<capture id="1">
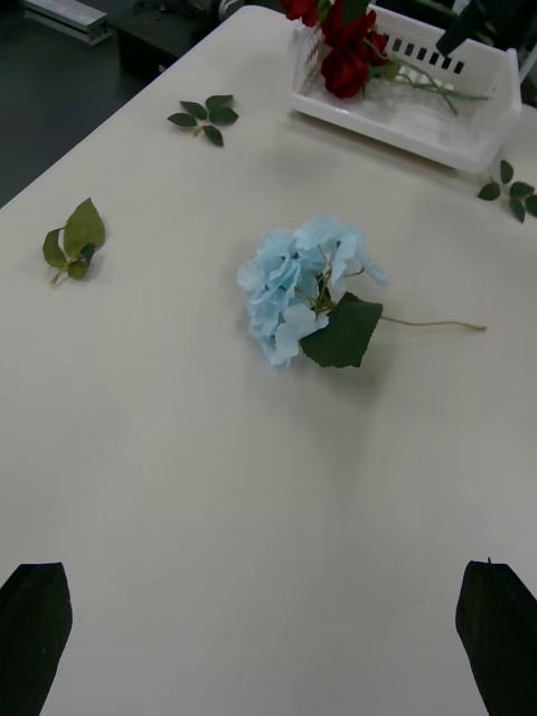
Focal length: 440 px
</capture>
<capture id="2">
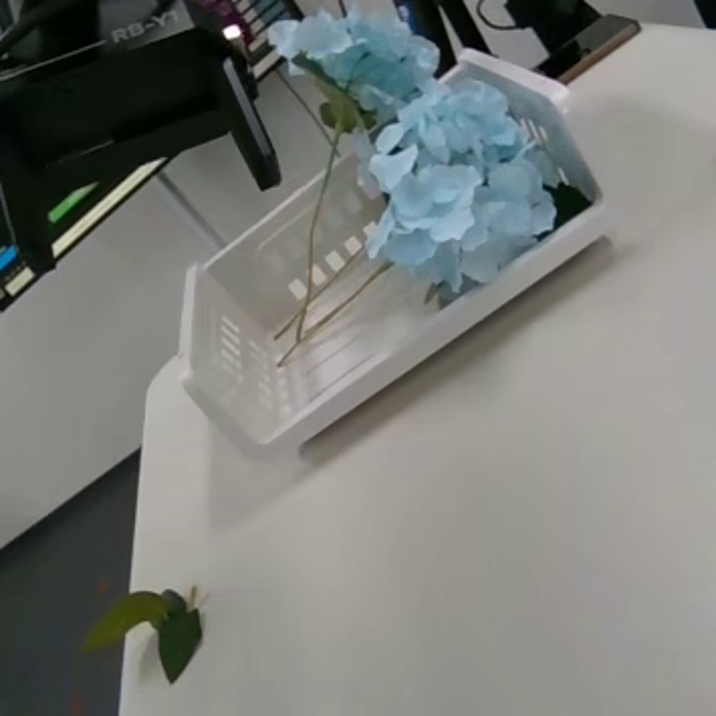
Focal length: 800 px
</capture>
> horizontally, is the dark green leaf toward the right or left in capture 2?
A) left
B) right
A) left
